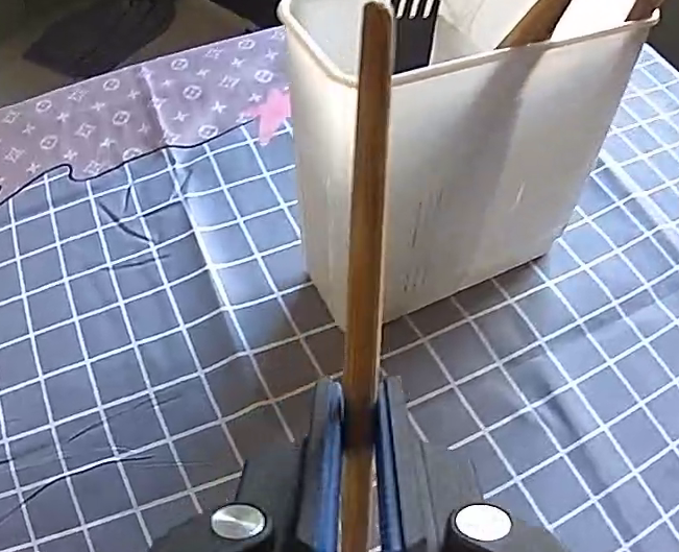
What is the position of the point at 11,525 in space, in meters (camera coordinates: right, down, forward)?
(-0.151, 0.116, 0.252)

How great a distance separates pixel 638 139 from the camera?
40.7 cm

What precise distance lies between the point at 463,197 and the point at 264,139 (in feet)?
0.585

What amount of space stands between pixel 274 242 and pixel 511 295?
0.428 feet

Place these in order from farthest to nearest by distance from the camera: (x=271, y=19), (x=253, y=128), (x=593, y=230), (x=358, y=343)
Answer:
(x=271, y=19)
(x=253, y=128)
(x=593, y=230)
(x=358, y=343)

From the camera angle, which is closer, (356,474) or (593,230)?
(356,474)

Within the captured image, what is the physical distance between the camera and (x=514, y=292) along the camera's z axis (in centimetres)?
33.0

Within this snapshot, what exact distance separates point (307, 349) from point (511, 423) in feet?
0.342

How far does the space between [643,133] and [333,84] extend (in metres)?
0.315

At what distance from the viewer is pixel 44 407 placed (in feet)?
0.946

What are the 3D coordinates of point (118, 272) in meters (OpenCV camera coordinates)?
(-0.121, -0.001, 0.336)

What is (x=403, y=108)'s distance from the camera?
19.5cm

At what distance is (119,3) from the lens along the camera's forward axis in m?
1.739

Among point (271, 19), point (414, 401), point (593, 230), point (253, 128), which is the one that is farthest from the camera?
point (271, 19)

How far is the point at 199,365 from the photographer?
1.000 feet

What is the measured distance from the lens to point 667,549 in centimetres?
24.8

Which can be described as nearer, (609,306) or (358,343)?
(358,343)

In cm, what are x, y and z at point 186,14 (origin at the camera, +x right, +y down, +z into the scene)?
(-45.1, -75.6, 172.0)

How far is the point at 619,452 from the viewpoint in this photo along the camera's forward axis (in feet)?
0.912

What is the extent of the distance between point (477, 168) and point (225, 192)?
17.6cm

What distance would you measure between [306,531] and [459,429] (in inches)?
8.53

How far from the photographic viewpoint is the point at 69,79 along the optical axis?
61.66 inches

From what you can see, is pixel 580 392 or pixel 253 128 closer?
pixel 580 392
